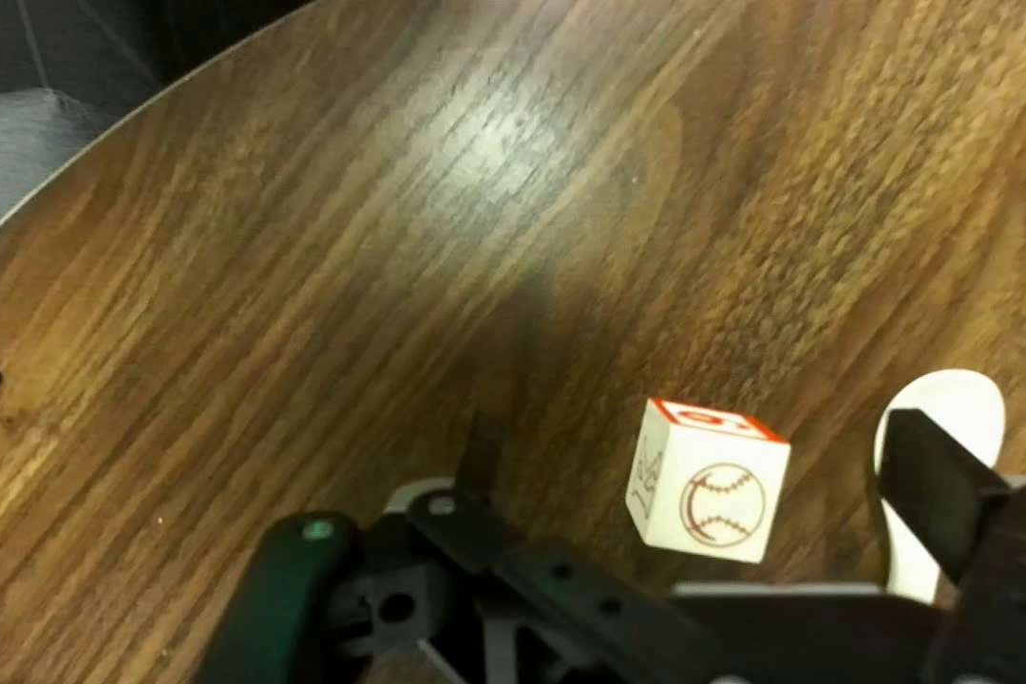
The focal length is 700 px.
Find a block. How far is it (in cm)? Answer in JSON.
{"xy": [709, 466], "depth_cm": 16.9}
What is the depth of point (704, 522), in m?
0.170
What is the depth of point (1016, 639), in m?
0.077
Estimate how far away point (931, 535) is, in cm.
14.0
